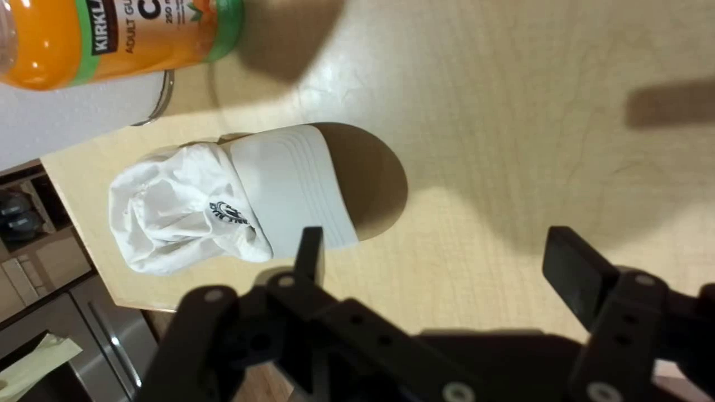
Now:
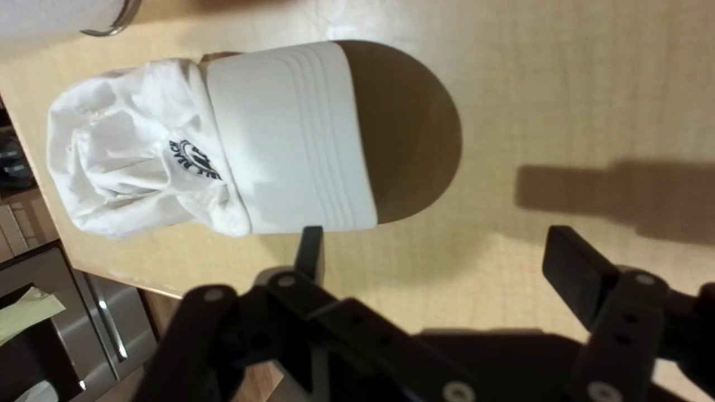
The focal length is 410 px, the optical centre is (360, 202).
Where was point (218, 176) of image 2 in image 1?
[244, 222]
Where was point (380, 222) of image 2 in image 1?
[360, 240]
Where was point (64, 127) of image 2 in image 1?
[121, 197]
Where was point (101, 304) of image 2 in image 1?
[114, 340]
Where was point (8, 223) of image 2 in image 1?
[17, 275]
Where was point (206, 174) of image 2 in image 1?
[235, 221]
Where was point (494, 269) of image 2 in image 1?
[441, 262]
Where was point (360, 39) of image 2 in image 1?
[331, 122]
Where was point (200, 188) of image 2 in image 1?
[231, 231]
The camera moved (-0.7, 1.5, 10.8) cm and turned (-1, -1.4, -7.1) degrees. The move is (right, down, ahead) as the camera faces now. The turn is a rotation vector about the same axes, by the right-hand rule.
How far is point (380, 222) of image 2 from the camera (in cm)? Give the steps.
In image 1: (360, 240)
Lens distortion: small
Without the rotation = (360, 240) rotated by (1, 1.4, 7.1) degrees = (366, 233)
Parallax in x = 366 - 380 = -14 px
Pixels from centre = 366 - 360 = 6 px
Depth = (focal length * move right - pixels from centre * move ahead) / parallax = (410 * (-0.7) - 6 * 10.8) / (-14) = (-287 - 64.8) / (-14) = -351.8 / (-14) = 25.1 cm
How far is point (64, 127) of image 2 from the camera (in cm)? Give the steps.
In image 1: (121, 197)
Lens distortion: small
Without the rotation = (121, 197) rotated by (1, 1.4, 7.1) degrees = (137, 161)
Parallax in x = 137 - 64 = 73 px
Pixels from centre = 137 - 360 = -223 px
Depth = (focal length * move right - pixels from centre * move ahead) / parallax = (410 * (-0.7) - (-223) * 10.8) / 73 = (-287 - (-2408.4)) / 73 = 2121.4 / 73 = 29.1 cm
